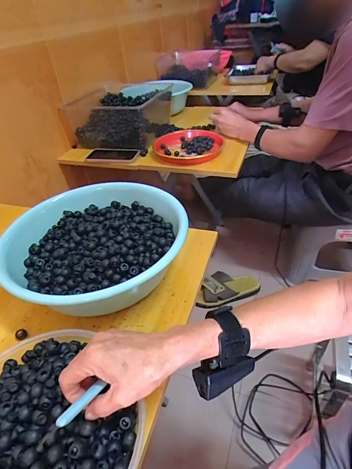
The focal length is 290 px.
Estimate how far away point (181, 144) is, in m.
0.885
